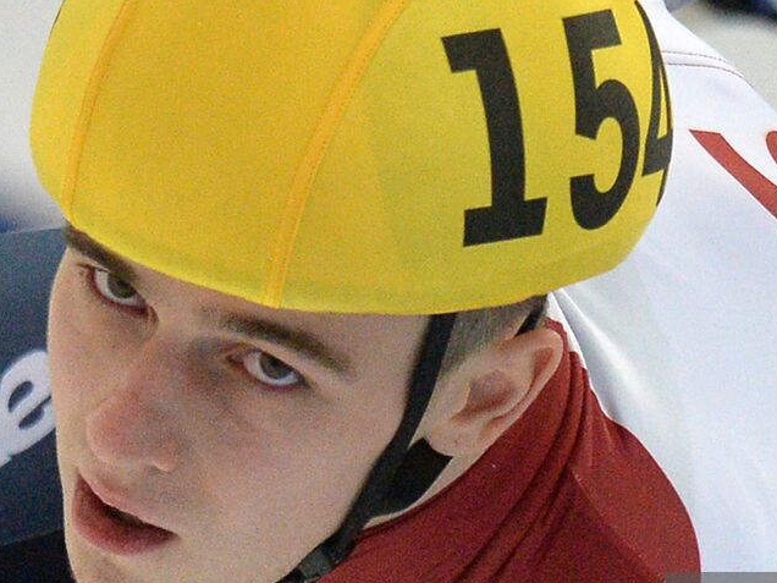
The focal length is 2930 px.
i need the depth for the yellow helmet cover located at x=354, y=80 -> Around 119.6 cm.
